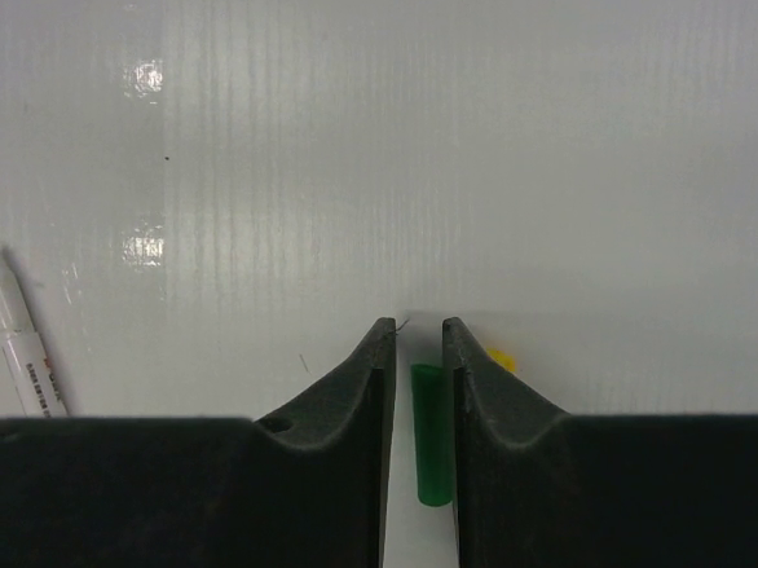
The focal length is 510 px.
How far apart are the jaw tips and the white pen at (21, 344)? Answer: 128 millimeters.
